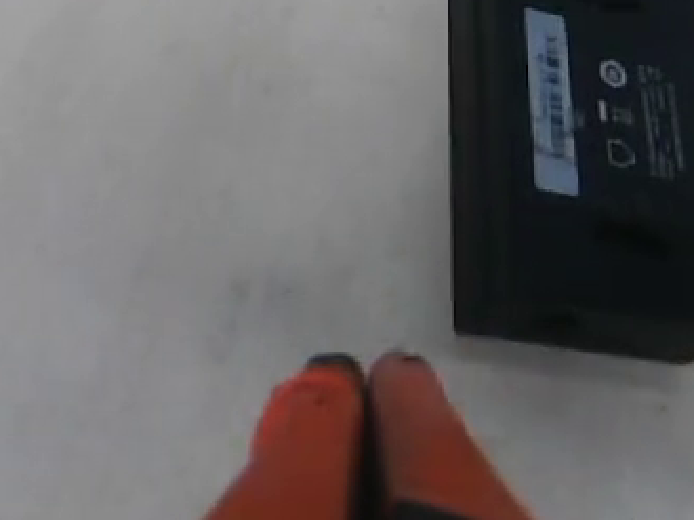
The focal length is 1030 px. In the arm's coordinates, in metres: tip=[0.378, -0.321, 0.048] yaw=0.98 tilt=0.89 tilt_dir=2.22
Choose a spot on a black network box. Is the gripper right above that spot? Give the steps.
Black network box: at (596, 194)
Spot straight below the gripper: (235, 503)
Error right in the picture ≈ 0.059 m
Error up in the picture ≈ 0.054 m
Picture right, in the arm's axes = (cos(yaw), sin(yaw)) = (cos(0.98), sin(0.98)) = (0.557, 0.830)
Picture up, in the arm's axes = (-sin(yaw), cos(yaw)) = (-0.830, 0.557)
Move = error right × picture right + error up × picture up = 0.059 × (0.557, 0.830) + 0.054 × (-0.830, 0.557) = (-0.012, 0.079) m
Goal = tip + move = (0.378, -0.321) + (-0.012, 0.079) = (0.366, -0.242) m
Distance to move = √((-0.012)² + 0.079²) = 0.080 m
Lined up (within 0.02 m)? 0.080 ≥ 0.02, so no
